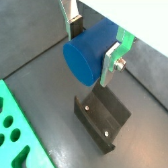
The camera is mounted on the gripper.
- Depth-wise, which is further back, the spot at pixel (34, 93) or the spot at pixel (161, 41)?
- The spot at pixel (34, 93).
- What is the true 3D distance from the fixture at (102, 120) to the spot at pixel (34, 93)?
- 21.5 centimeters.
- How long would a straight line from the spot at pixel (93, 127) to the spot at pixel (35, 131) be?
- 15.8 centimeters.
